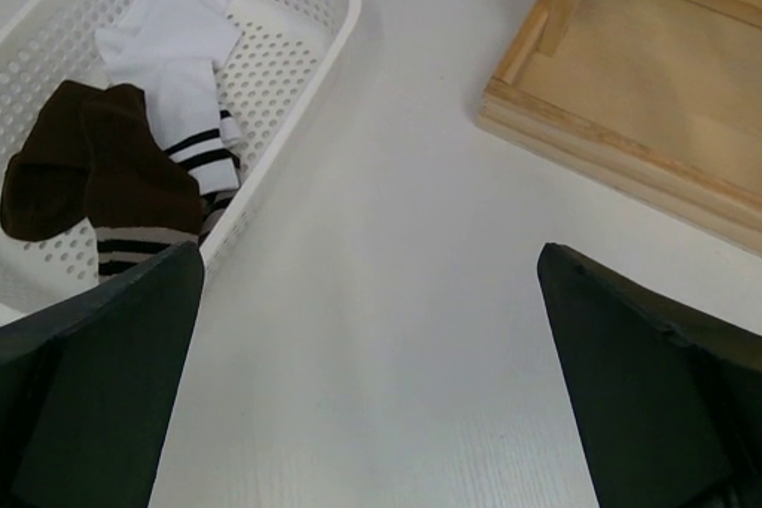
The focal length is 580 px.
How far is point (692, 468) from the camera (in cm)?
7.9
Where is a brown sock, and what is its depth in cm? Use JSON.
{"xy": [43, 188], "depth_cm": 44.2}
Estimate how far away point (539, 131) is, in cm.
45.7
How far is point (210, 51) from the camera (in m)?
0.506
